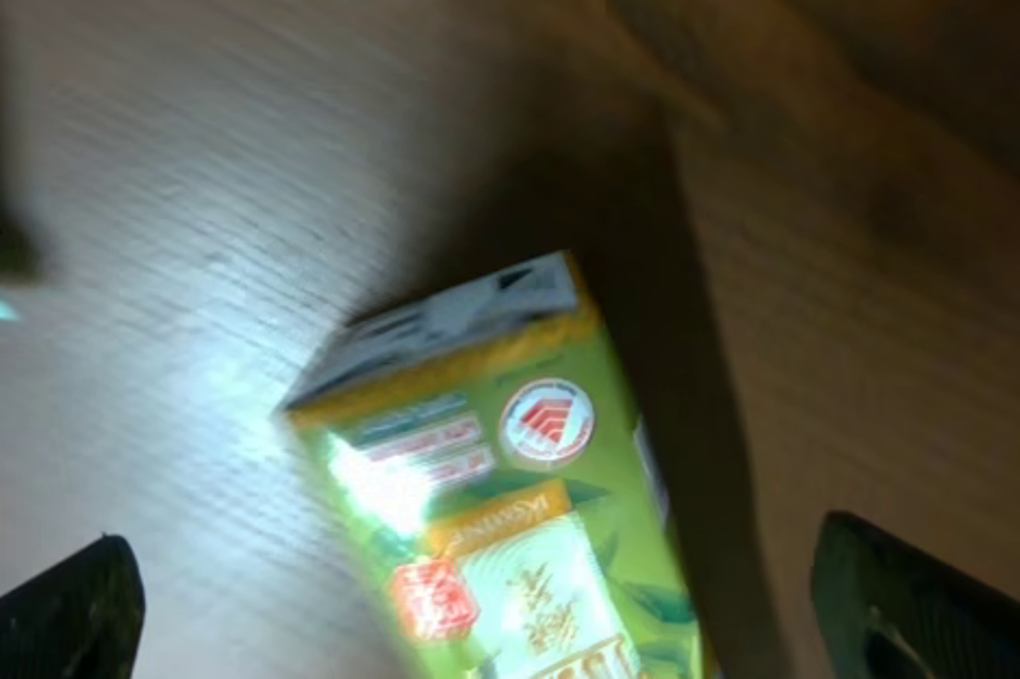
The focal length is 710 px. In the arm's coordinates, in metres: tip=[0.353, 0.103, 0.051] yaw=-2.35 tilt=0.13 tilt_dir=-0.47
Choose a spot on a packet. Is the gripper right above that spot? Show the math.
Packet: at (463, 417)
Where the gripper would land: (462, 537)
Offset right in the image ~ 0.001 m
Offset up in the image ~ 0.019 m
Image right, in the arm's axes = (cos(yaw), sin(yaw)) = (cos(-2.35), sin(-2.35)) = (-0.703, -0.711)
Image up, in the arm's axes = (-sin(yaw), cos(yaw)) = (0.711, -0.703)
Move = offset right * image right + offset up * image up = 0.001 * (-0.703, -0.711) + 0.019 * (0.711, -0.703) = (0.013, -0.014) m
Target = tip + move = (0.353, 0.103) + (0.013, -0.014) = (0.366, 0.089) m
Distance to move = sqrt(0.013**2 + (-0.014)**2) = 0.019 m
Lined up (within 0.02 m)? 0.019 < 0.02, so yes
